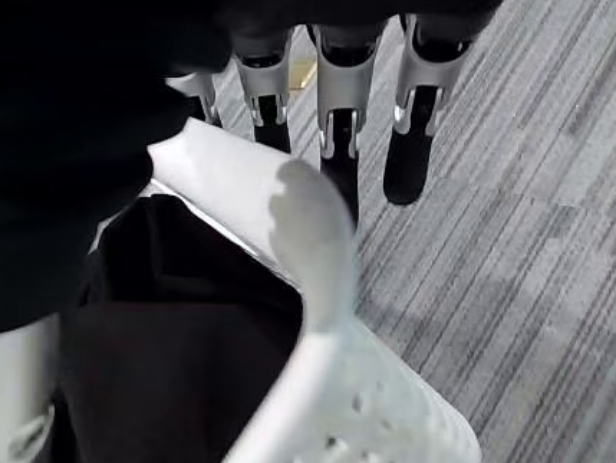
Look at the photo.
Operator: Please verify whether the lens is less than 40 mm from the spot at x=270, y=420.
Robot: No
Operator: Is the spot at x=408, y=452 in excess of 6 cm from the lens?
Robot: Yes
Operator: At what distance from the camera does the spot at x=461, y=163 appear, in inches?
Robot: About 19.7 in
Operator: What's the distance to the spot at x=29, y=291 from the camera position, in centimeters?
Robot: About 6.9 cm
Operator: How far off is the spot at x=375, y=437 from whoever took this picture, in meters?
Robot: About 0.116 m
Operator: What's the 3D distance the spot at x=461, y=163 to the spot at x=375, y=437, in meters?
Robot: About 0.429 m
